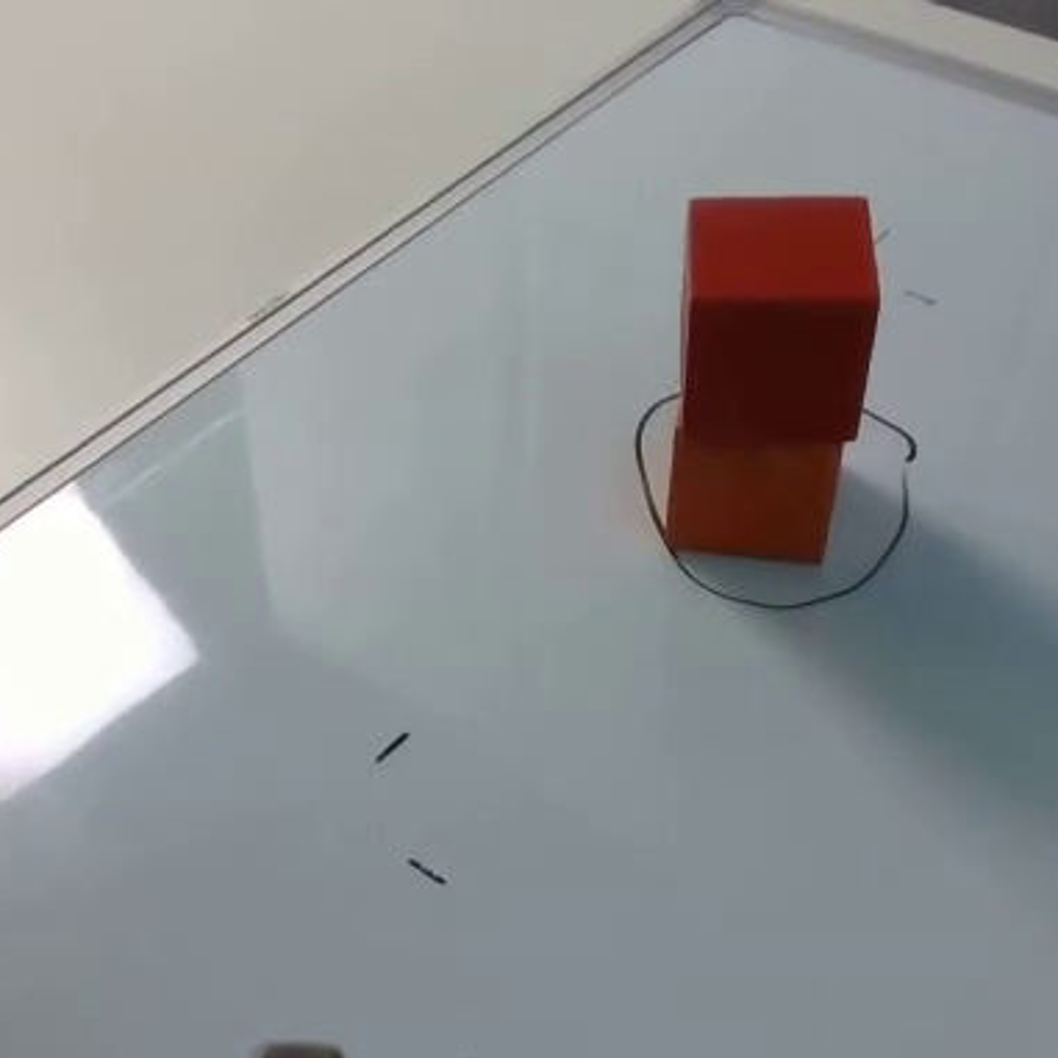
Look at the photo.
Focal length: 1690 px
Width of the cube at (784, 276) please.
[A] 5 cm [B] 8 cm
A
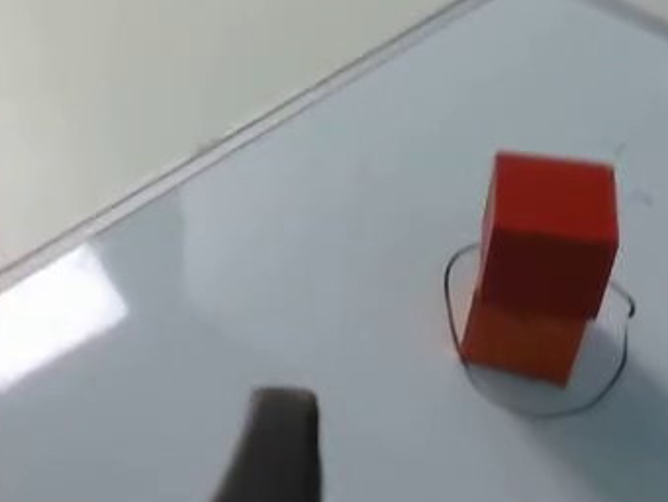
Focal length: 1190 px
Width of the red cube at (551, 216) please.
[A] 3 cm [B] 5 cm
B
